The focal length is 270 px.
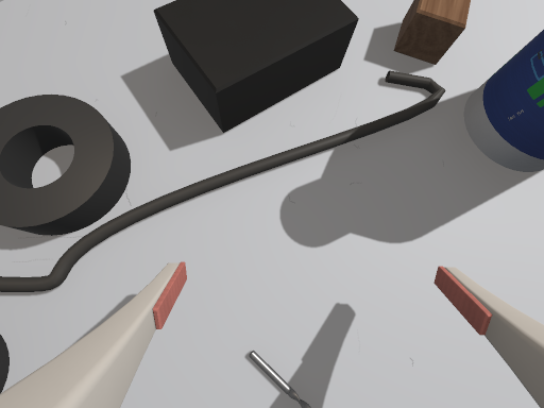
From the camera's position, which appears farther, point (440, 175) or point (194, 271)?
point (440, 175)

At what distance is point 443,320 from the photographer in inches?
5.26

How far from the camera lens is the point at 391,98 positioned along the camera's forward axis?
6.72 inches

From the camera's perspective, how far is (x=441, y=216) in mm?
150

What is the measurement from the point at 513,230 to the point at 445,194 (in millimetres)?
40

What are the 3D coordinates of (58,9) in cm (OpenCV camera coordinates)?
(-13.6, -12.4, 17.5)

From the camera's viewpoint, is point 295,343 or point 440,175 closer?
point 295,343

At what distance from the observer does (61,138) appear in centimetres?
14.2

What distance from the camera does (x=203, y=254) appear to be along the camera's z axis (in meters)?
0.136

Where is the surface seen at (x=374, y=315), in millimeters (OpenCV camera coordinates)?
(49, 54, 132)

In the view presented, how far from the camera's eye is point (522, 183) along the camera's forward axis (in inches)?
6.25

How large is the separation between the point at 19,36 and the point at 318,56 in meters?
0.181

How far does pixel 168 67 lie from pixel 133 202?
3.41 inches

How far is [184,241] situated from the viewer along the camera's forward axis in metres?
0.137

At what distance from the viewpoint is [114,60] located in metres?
0.166

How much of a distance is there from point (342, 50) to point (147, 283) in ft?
0.536
